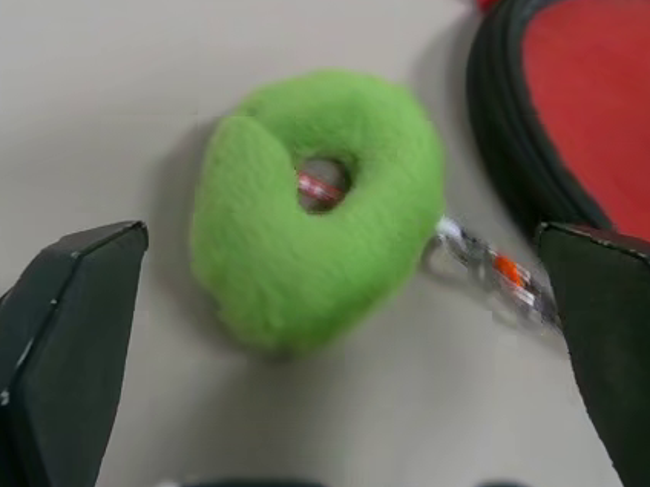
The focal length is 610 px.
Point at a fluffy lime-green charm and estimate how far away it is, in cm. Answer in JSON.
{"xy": [290, 273], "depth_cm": 12.2}
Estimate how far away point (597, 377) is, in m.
0.085
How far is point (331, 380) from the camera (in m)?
0.129
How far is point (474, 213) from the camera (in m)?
0.164
